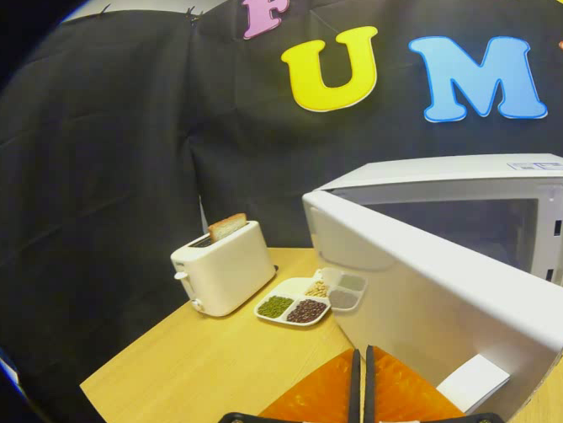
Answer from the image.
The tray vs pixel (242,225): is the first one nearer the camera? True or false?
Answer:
True
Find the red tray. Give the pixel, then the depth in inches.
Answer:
I can't see the red tray here.
